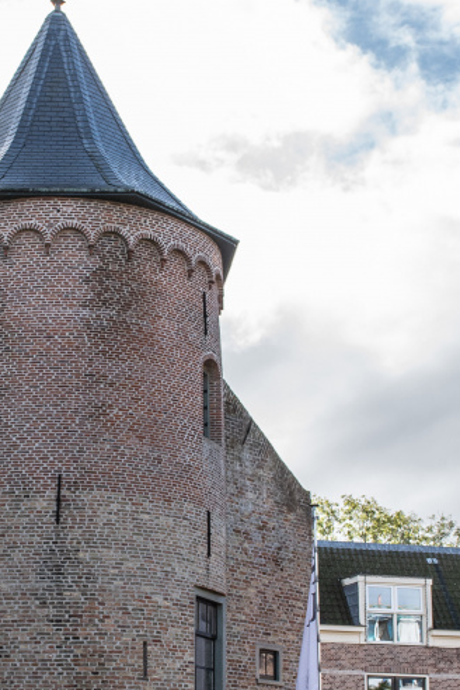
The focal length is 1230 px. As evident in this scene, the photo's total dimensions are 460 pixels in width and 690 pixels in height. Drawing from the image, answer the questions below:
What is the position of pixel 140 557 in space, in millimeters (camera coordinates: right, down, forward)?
(-1017, 2416, 13843)

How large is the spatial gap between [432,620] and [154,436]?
52.5ft

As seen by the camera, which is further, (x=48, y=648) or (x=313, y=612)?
(x=313, y=612)

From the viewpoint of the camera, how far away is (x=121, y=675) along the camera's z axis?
43.8ft

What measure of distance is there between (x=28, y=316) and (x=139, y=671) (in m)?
4.23

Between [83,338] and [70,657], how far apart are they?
11.9 feet

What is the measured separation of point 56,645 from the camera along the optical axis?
13.2 metres

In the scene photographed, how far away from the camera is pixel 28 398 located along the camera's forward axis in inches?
547

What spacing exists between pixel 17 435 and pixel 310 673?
20.1 ft

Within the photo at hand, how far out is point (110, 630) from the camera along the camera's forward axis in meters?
13.4

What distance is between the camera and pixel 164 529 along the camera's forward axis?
14.2m

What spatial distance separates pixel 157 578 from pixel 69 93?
6614 mm

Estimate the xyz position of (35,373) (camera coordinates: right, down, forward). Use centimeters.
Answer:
(-224, 33, 1399)

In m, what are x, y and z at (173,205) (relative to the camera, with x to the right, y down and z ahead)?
(-0.73, -1.76, 15.48)

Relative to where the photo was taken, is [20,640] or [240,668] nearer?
[20,640]

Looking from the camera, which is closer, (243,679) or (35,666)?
(35,666)

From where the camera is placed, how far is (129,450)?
14.1 m

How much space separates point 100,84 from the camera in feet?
56.6

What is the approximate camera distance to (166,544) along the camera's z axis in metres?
14.2

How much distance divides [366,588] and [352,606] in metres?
0.55

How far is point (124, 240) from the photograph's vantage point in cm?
1467
